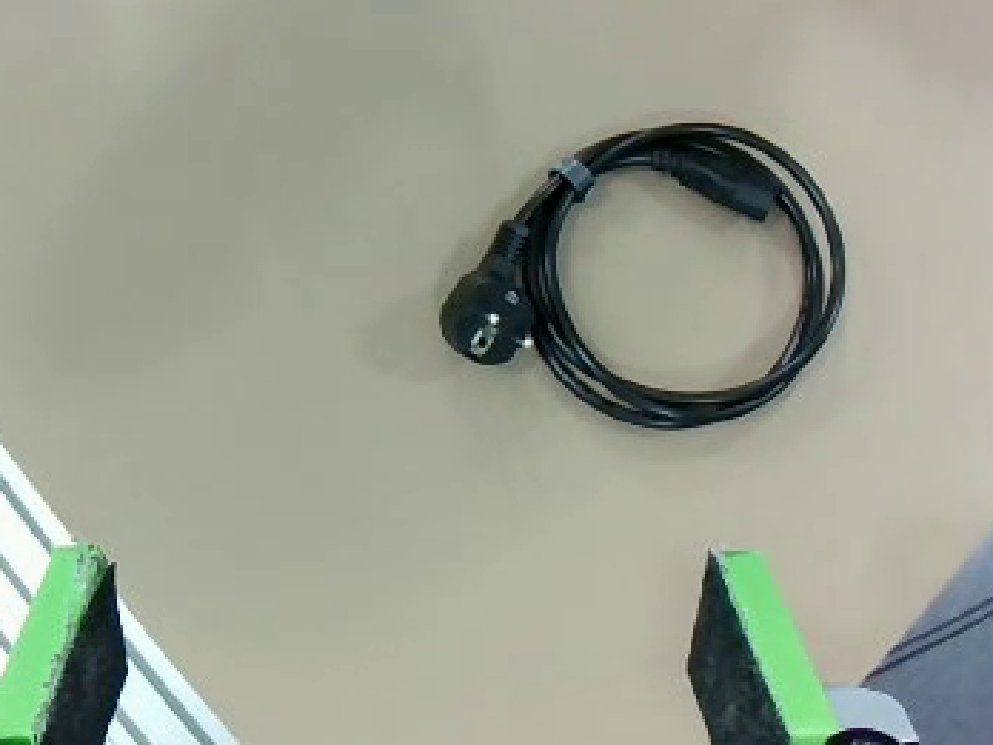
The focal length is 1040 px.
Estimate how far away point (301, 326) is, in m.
0.472
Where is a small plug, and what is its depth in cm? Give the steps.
Location: (489, 318)
Opposite edges: (452, 292), (523, 292)
Apparent span = 523 - 452 = 71 px
Actual span ~ 3.0 cm
Distance = focal length * actual span / apparent span = 1040 * 3.0 / 71 = 43.9 cm
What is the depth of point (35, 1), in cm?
52.1
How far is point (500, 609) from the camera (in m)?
0.438
